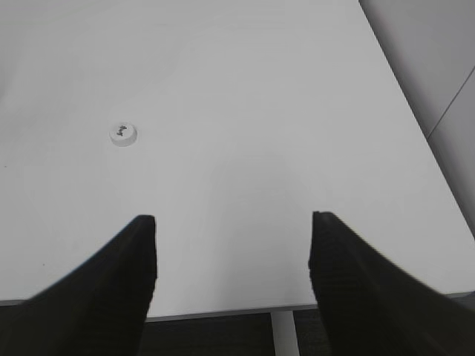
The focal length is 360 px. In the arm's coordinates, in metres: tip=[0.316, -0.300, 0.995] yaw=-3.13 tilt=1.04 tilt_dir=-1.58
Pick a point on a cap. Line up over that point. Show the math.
Cap: at (124, 133)
Where the gripper would land: (218, 353)
Error right in the picture ≈ -0.118 m
Error up in the picture ≈ 0.238 m
Picture right, in the arm's axes = (cos(yaw), sin(yaw)) = (cos(-3.13), sin(-3.13)) = (-1.000, -0.012)
Picture up, in the arm's axes = (-sin(yaw), cos(yaw)) = (0.012, -1.000)
Move = error right × picture right + error up × picture up = -0.118 × (-1.000, -0.012) + 0.238 × (0.012, -1.000) = (0.121, -0.237) m
Target = tip + move = (0.316, -0.300) + (0.121, -0.237) = (0.437, -0.537) m
Length of the move = √(0.121² + (-0.237)²) = 0.266 m
Lined up to begin with (within 0.02 m)? 0.266 ≥ 0.02, so no
